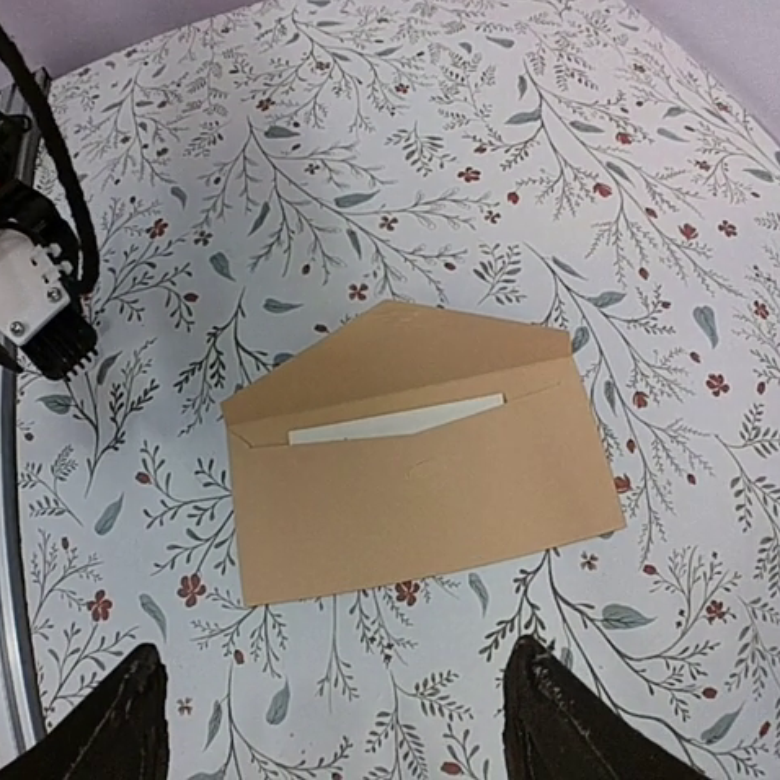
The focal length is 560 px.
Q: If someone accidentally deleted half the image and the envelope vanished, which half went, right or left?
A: right
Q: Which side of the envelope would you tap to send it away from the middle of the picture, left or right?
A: left
